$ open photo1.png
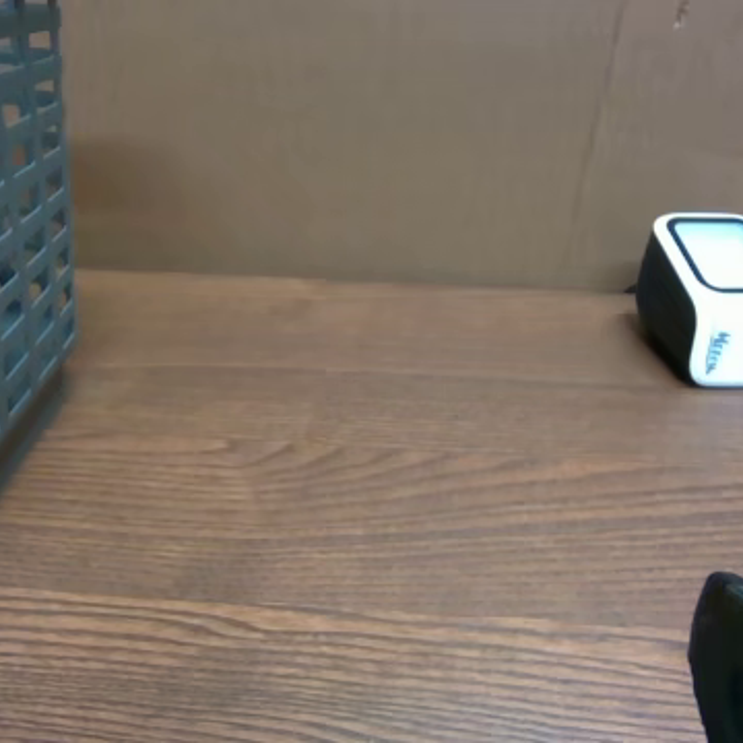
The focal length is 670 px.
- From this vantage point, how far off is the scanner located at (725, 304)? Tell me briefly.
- That's 0.445 metres.
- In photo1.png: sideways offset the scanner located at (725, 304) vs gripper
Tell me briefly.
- Roughly 0.264 metres right for the scanner located at (725, 304).
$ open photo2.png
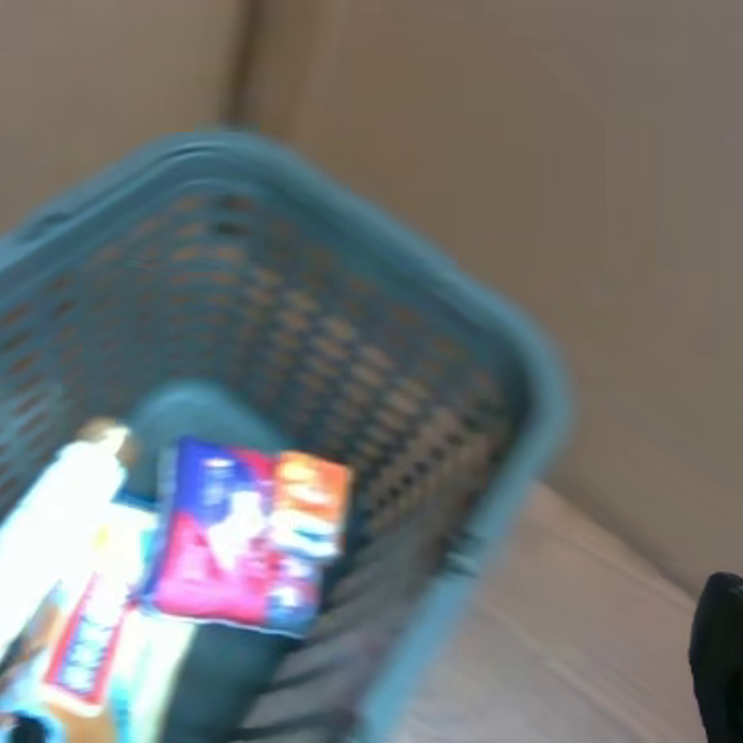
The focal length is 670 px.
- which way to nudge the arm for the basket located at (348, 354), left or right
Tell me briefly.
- Right for the basket located at (348, 354).
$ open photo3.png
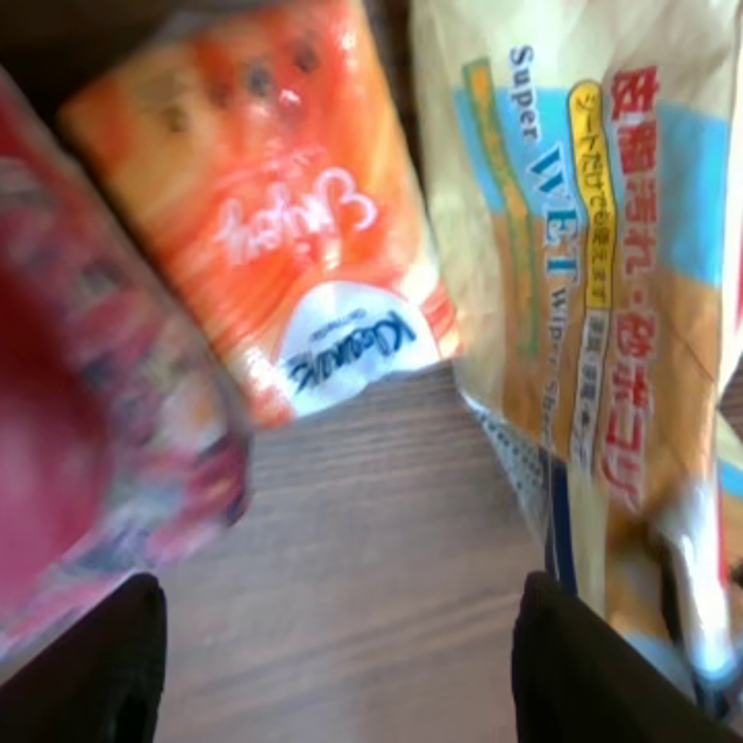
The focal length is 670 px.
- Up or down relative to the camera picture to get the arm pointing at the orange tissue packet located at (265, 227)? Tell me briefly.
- Up, in the image.
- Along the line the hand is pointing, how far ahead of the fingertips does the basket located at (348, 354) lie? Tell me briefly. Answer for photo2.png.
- Estimated 0.380 metres.
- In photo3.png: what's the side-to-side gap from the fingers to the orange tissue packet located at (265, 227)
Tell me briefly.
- 0.011 metres left, approximately.
